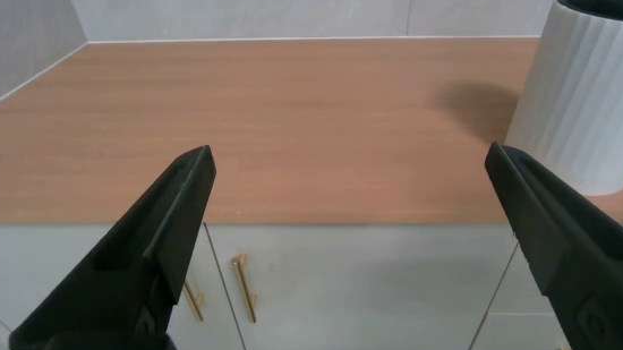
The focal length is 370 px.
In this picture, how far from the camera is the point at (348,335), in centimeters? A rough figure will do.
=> 63 cm
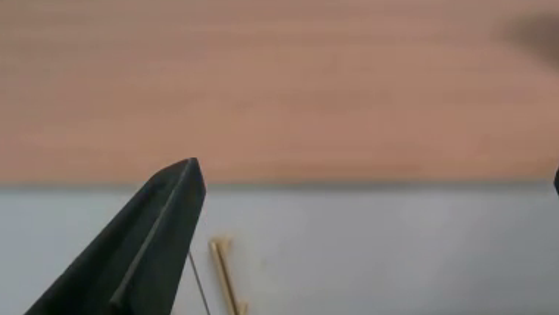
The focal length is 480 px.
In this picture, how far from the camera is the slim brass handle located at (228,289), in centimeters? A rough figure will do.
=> 46 cm
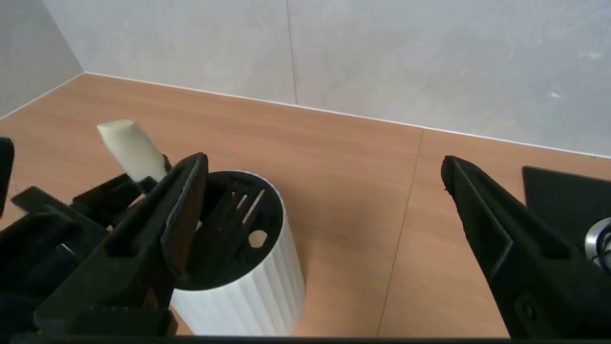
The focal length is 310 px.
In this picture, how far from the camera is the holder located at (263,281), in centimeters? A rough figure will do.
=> 29 cm
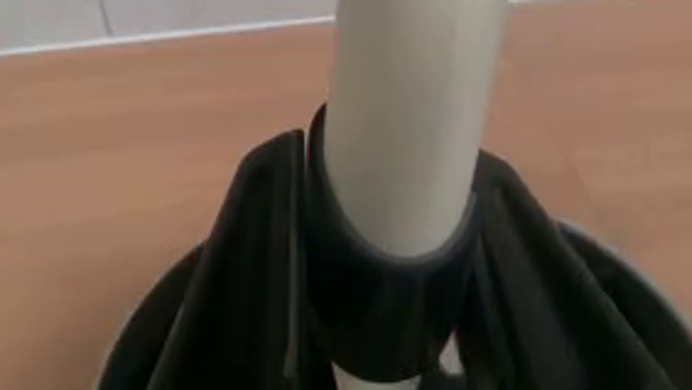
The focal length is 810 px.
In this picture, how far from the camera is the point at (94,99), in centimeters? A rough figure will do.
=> 58 cm
